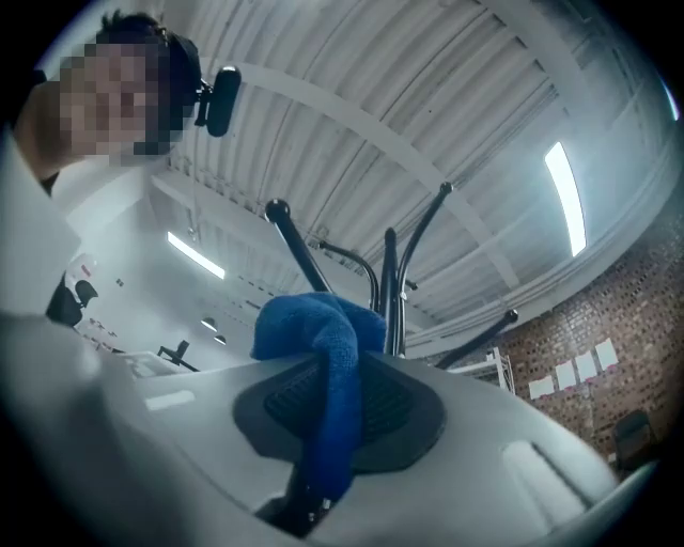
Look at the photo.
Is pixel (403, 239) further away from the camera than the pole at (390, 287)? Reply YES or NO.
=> YES.
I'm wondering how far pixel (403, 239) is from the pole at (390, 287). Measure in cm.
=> They're about 168.4 cm apart.
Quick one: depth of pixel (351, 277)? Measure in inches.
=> Roughly 88.6 in from the viewpoint.
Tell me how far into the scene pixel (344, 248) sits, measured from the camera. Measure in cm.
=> It's about 205.3 cm away.
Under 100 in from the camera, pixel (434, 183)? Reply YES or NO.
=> YES.
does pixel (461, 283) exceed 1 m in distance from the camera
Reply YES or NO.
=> YES.
